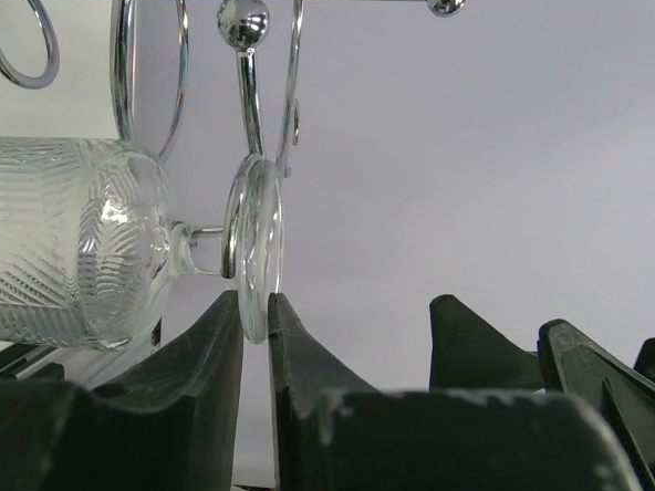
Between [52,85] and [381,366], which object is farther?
[381,366]

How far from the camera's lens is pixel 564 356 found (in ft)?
0.653

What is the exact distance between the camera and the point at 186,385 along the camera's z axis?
2.92 inches

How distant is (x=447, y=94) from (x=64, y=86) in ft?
1.285

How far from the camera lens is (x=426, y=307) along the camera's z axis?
24.29 inches

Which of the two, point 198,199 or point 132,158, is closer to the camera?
point 132,158

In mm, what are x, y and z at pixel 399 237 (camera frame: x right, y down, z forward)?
(85, -10, 592)

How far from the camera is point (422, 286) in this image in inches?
24.05

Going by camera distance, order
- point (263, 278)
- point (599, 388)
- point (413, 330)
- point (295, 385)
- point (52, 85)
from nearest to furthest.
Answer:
point (295, 385), point (263, 278), point (599, 388), point (52, 85), point (413, 330)

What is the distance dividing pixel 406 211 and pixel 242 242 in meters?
0.468

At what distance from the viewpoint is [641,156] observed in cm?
56.5

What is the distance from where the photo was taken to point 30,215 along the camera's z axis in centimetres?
11.7

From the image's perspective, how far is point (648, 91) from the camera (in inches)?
21.45

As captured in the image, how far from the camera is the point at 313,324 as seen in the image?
63.3cm

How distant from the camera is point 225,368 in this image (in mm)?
97

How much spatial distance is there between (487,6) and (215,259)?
49.4 cm

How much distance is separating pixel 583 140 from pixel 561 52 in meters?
0.100

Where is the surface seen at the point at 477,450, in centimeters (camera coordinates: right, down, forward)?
(1.0, 1.3, 3.2)

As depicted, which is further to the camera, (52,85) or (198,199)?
(198,199)

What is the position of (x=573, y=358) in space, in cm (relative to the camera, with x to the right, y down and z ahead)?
(9.7, 4.5, 20.1)

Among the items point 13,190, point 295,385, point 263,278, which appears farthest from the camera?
point 263,278

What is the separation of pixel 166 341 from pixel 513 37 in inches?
22.34

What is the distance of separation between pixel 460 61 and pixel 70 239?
50.5cm
